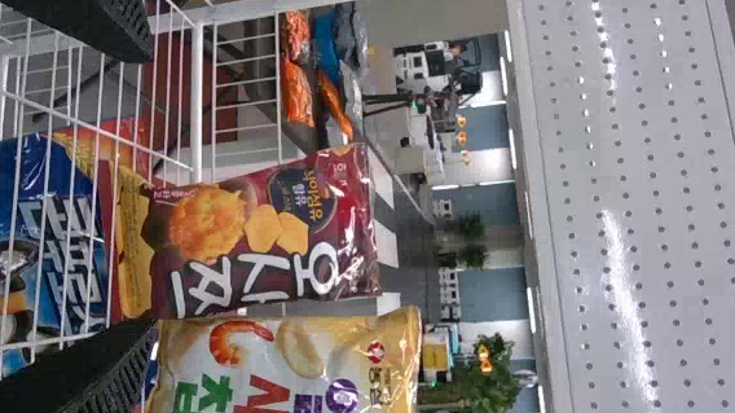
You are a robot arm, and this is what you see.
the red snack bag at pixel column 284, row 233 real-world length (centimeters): 21
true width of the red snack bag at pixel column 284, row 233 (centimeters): 12
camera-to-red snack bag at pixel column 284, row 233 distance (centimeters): 46
